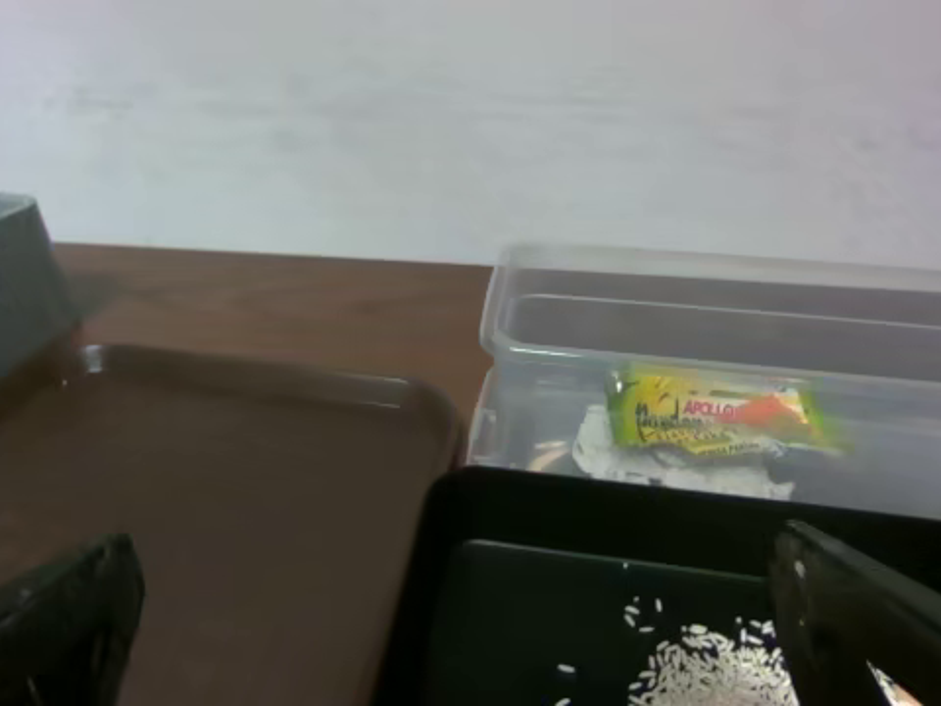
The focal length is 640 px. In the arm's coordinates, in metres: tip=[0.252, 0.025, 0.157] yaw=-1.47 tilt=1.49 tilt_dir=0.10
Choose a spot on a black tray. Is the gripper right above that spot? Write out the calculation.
Black tray: pixel (545, 548)
Going straight down, the gripper lands: below the image
Gap right in the image ≈ 0.048 m
Gap up in the image ≈ 0.161 m
Image right, in the arm's axes = (cos(yaw), sin(yaw)) = (cos(-1.47), sin(-1.47)) = (0.101, -0.995)
Image up, in the arm's axes = (-sin(yaw), cos(yaw)) = (0.995, 0.101)
Move = gap right × image right + gap up × image up = 0.048 × (0.101, -0.995) + 0.161 × (0.995, 0.101) = (0.165, -0.031) m
New position = tip + move = (0.252, 0.025) + (0.165, -0.031) = (0.417, -0.006) m
Length of the move = √(0.165² + (-0.031)²) = 0.168 m
Lined up (within 0.02 m)? 0.168 ≥ 0.02, so no
